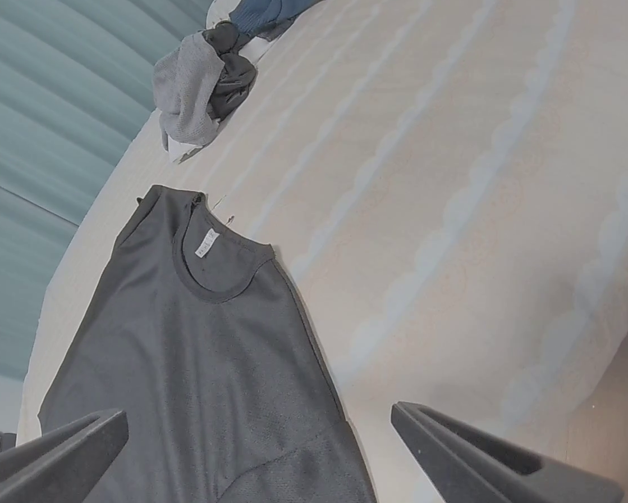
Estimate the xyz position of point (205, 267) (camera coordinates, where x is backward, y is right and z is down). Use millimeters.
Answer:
(-274, -107, 16)

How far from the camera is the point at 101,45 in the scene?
1.005m

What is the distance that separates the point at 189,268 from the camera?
0.286 meters

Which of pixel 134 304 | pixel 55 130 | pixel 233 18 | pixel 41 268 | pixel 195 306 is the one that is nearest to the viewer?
pixel 195 306

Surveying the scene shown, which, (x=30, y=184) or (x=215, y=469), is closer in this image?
(x=215, y=469)

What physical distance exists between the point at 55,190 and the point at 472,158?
1817mm

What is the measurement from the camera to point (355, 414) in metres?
0.142

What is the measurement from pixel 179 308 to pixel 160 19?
1.633 metres

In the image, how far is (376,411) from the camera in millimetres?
138

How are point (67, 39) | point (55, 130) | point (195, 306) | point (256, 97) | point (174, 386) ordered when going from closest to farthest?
point (174, 386) < point (195, 306) < point (256, 97) < point (67, 39) < point (55, 130)

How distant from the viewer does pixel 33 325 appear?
1400 mm

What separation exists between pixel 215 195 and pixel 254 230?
0.354 feet

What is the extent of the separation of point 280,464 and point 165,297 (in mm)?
222

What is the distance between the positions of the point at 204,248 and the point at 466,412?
0.262 metres

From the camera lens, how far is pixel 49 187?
1144 mm

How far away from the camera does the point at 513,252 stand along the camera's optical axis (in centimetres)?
13.6

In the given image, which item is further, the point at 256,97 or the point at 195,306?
the point at 256,97

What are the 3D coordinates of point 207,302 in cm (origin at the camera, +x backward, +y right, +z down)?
(-24.8, -9.5, 4.6)

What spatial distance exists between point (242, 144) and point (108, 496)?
44.2cm

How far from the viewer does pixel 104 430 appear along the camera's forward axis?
0.203 ft

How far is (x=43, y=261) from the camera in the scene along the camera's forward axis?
4.195ft

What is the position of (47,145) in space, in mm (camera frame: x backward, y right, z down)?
(-1055, -1335, -584)

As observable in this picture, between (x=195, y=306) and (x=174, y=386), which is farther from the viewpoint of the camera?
(x=195, y=306)
